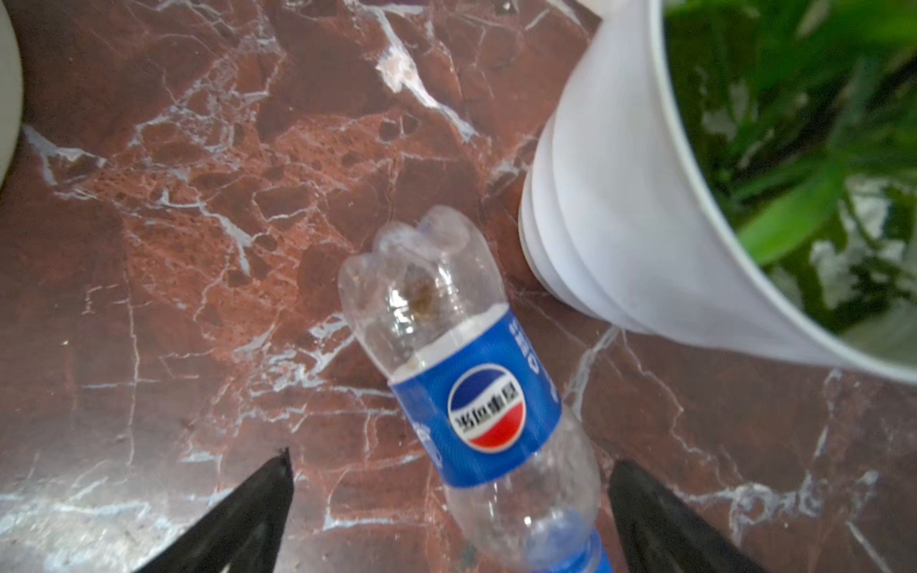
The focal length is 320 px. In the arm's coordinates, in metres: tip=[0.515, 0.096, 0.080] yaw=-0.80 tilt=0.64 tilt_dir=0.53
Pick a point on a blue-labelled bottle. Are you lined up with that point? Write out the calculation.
Blue-labelled bottle: pixel (434, 325)
Spot straight below the gripper: (434, 453)
Offset right in the picture: about -0.002 m
Offset up in the picture: about 0.041 m
Picture right, in the arm's axes = (cos(yaw), sin(yaw)) = (cos(-0.80), sin(-0.80)) = (0.697, -0.717)
Picture up, in the arm's axes = (-sin(yaw), cos(yaw)) = (0.717, 0.697)
Move = offset right * picture right + offset up * picture up = -0.002 * (0.697, -0.717) + 0.041 * (0.717, 0.697) = (0.028, 0.030) m
Goal = tip + move = (0.515, 0.096) + (0.028, 0.030) = (0.543, 0.126) m
Length of the move = sqrt(0.028^2 + 0.030^2) = 0.041 m
Lined up (within 0.02 m)? 0.041 >= 0.02, so no
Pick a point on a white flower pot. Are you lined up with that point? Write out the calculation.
White flower pot: pixel (666, 263)
Spot straight below the gripper: (434, 453)
Offset right in the picture: about 0.049 m
Offset up in the picture: about 0.053 m
Picture right, in the arm's axes = (cos(yaw), sin(yaw)) = (cos(-0.80), sin(-0.80)) = (0.697, -0.717)
Picture up, in the arm's axes = (-sin(yaw), cos(yaw)) = (0.717, 0.697)
Move = offset right * picture right + offset up * picture up = 0.049 * (0.697, -0.717) + 0.053 * (0.717, 0.697) = (0.072, 0.002) m
Goal = tip + move = (0.515, 0.096) + (0.072, 0.002) = (0.587, 0.098) m
Length of the move = sqrt(0.072^2 + 0.002^2) = 0.072 m
Lined up (within 0.02 m)? 0.072 >= 0.02, so no
